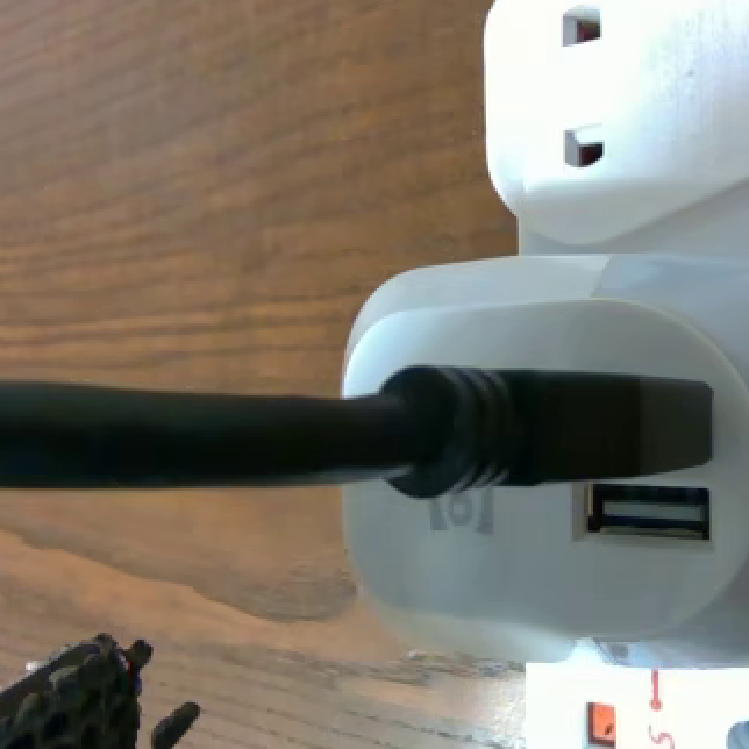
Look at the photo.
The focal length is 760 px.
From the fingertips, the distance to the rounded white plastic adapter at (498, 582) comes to 16 millimeters.
